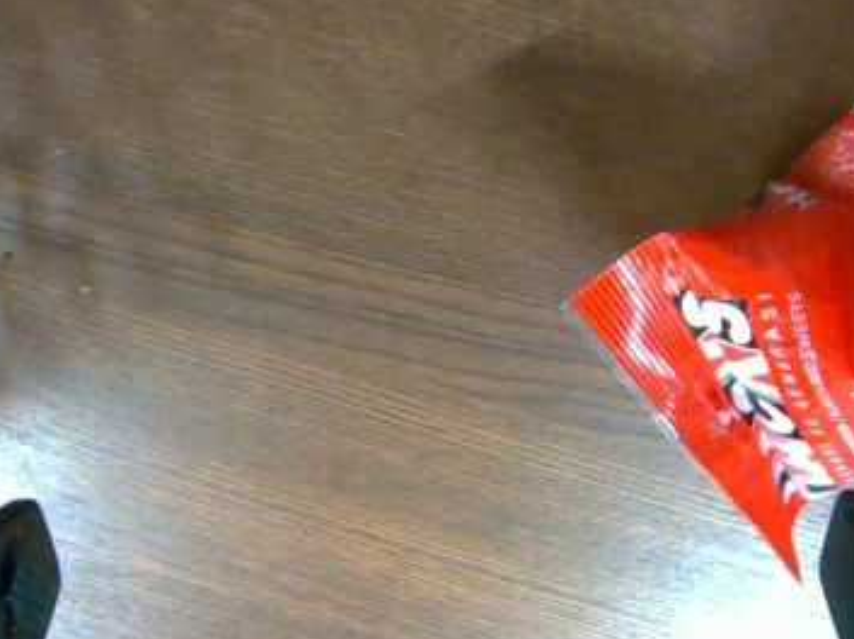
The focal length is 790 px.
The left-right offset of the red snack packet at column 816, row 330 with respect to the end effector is 3.4 inches to the right.
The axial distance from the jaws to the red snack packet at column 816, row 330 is 3.4 inches.
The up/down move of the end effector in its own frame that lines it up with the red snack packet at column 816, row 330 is 0.8 inches down.
